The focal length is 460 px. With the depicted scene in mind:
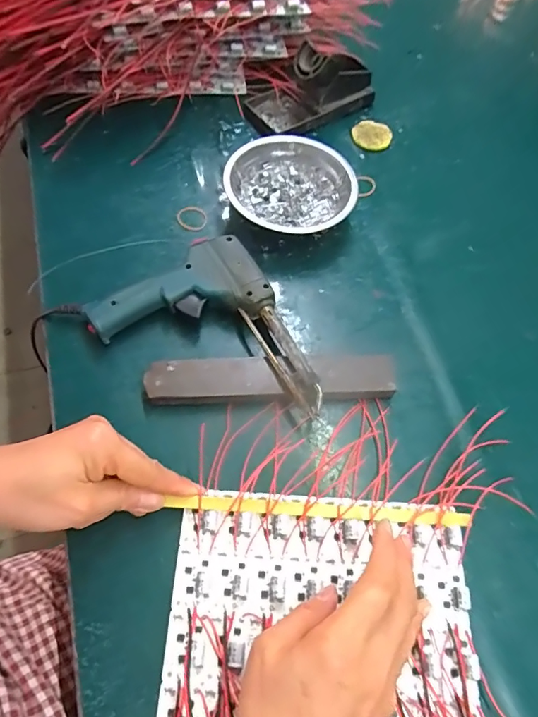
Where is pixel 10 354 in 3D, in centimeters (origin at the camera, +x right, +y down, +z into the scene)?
(-66.0, -0.9, 117.0)

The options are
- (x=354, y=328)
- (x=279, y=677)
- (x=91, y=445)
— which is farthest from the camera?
(x=354, y=328)

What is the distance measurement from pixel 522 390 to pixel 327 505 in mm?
202

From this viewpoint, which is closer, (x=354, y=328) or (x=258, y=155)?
(x=354, y=328)

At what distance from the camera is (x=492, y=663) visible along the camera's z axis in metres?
0.304

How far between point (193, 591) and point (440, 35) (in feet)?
2.417

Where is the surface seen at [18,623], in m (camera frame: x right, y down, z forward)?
(-0.207, 0.219, 0.376)

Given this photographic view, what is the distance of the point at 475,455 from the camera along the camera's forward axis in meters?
0.365

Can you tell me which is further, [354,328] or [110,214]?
[110,214]

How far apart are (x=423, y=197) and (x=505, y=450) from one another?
279 mm

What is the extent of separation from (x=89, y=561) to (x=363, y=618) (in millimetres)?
191

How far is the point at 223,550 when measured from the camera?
1.066ft

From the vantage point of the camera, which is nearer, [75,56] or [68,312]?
[68,312]

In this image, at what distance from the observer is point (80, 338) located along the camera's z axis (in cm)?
39.2

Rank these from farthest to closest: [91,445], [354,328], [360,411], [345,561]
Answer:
[354,328] > [360,411] > [345,561] > [91,445]

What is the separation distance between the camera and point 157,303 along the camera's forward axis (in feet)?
1.318

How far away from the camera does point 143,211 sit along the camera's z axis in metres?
0.470

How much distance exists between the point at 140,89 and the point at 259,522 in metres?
0.514

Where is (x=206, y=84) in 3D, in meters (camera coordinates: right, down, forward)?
(-0.076, -0.333, 0.558)

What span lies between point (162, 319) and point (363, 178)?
266 millimetres

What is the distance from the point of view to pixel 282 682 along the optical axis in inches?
9.42

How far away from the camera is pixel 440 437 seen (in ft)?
1.207

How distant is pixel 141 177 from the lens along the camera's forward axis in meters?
0.493
